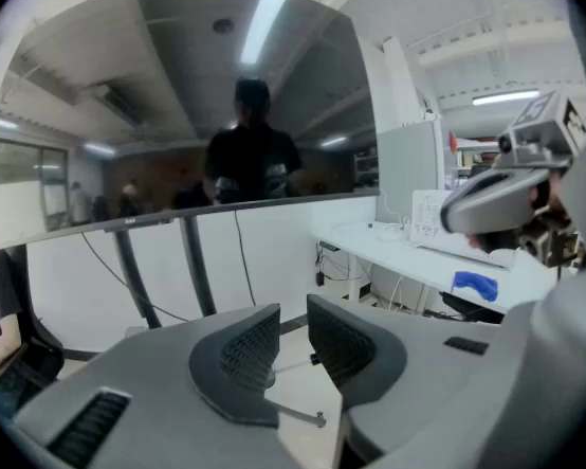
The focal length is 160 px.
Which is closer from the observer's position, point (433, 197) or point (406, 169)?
point (433, 197)

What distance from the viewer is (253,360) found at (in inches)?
3.16

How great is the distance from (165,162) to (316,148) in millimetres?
313

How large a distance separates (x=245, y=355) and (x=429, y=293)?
133.4cm

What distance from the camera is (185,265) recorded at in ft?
2.35

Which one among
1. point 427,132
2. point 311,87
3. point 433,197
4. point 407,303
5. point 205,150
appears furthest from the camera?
point 407,303

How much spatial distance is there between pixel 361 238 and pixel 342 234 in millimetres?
127

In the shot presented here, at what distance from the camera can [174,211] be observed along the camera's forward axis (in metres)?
0.25

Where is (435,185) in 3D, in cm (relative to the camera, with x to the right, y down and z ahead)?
(92.2, -29.4, 80.0)

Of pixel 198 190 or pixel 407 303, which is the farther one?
pixel 407 303

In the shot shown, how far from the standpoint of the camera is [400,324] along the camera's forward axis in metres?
0.06

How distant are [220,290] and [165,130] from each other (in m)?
0.82

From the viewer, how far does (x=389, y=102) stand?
1126mm

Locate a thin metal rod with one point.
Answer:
(292, 413)

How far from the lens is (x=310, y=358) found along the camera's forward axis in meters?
0.90

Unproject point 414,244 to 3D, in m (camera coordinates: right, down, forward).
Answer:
(0.546, 0.052, 0.625)

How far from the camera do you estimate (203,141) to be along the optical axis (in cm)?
24.0

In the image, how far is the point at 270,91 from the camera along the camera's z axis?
0.847ft
